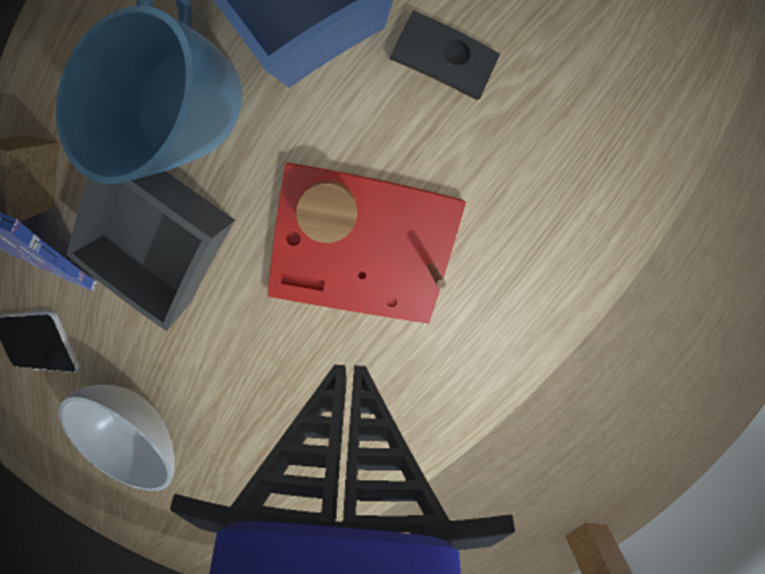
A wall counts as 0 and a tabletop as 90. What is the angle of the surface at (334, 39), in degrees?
0°
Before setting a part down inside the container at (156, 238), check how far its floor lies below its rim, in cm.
4 cm
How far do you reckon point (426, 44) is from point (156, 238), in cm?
24 cm
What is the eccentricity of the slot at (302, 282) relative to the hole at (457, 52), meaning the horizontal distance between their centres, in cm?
19 cm
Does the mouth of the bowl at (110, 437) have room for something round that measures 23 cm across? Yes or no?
no
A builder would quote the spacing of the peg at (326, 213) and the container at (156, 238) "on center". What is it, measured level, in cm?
14 cm
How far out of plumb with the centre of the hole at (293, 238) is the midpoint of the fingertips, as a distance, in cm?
4 cm
